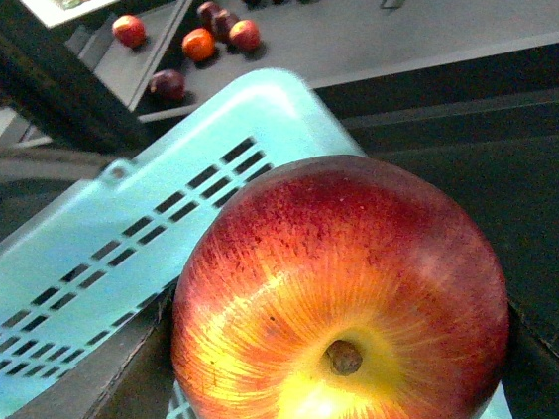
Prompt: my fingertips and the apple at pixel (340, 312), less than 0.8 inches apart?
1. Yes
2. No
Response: 2

